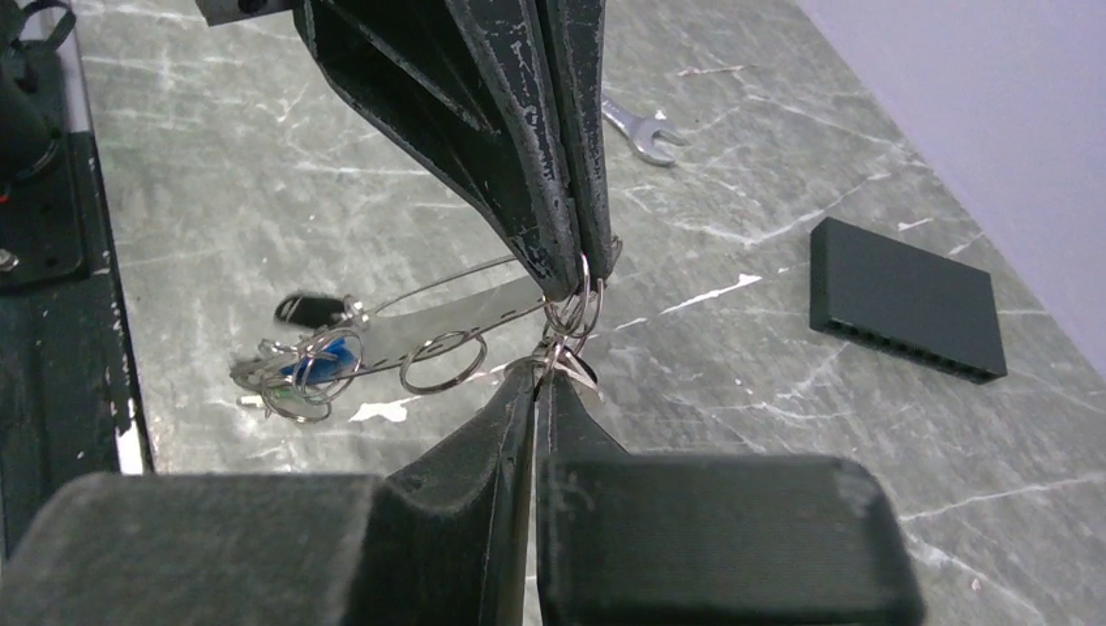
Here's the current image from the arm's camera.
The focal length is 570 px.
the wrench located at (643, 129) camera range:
50.3 centimetres
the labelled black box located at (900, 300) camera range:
45.4 centimetres
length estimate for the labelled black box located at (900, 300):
16.3 centimetres
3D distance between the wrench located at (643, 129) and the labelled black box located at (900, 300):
25.7 centimetres
